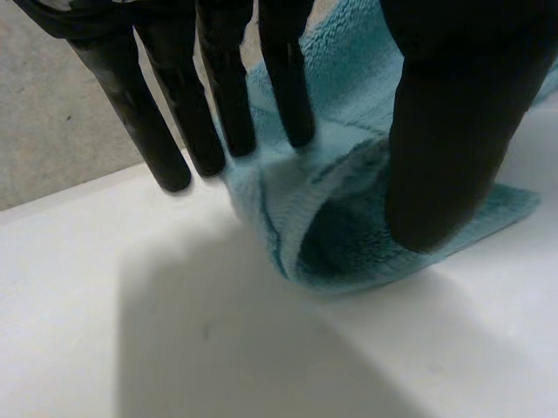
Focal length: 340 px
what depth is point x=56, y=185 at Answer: Around 526 millimeters
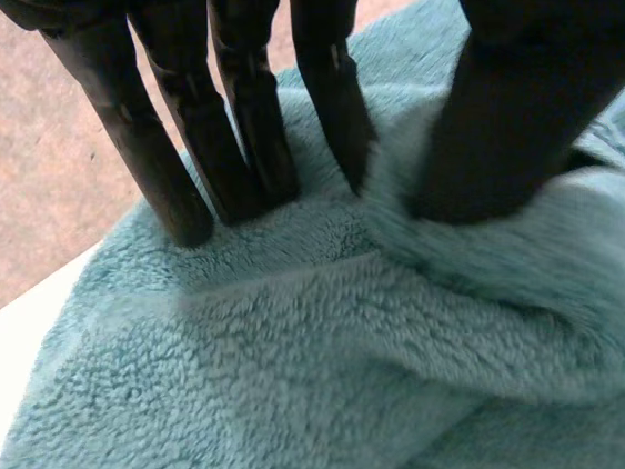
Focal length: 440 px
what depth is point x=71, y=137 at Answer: Around 575 millimeters
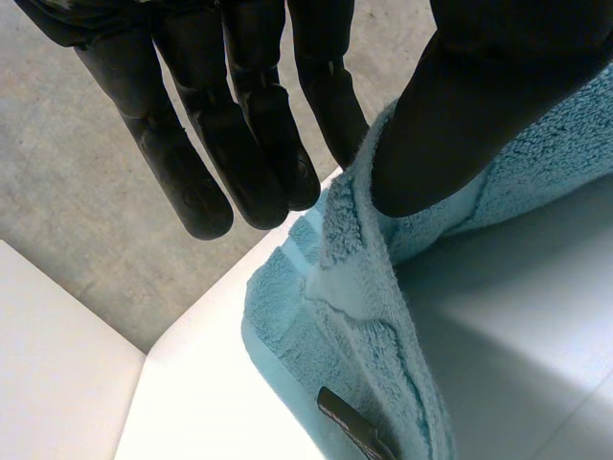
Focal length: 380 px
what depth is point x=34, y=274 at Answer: Around 532 millimeters
